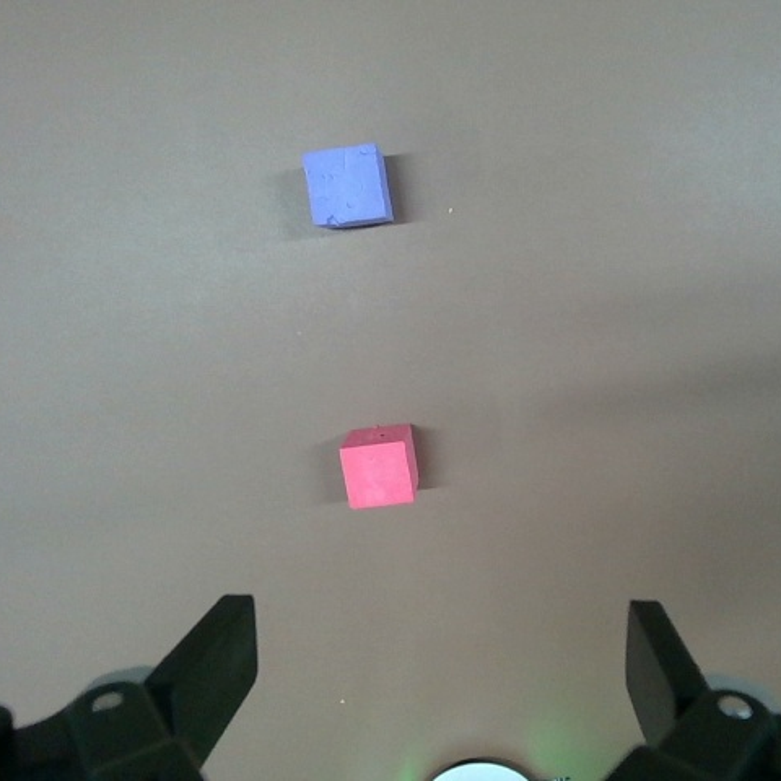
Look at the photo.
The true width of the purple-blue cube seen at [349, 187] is 6.3 cm.
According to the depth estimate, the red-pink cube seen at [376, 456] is 56.9 cm from the camera.
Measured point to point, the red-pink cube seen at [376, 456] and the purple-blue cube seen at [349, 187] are 23.2 cm apart.
